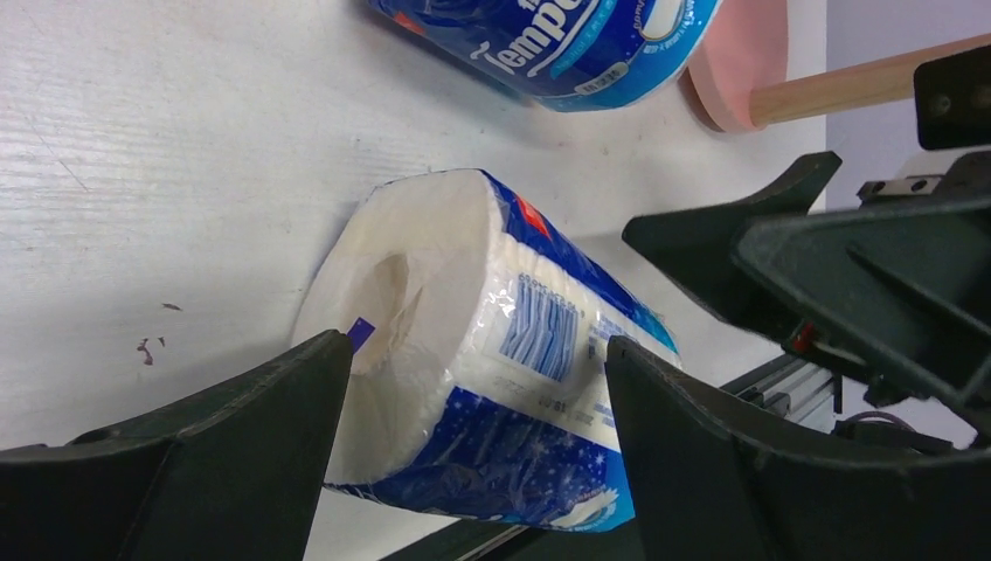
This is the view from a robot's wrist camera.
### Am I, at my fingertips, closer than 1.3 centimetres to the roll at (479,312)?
No

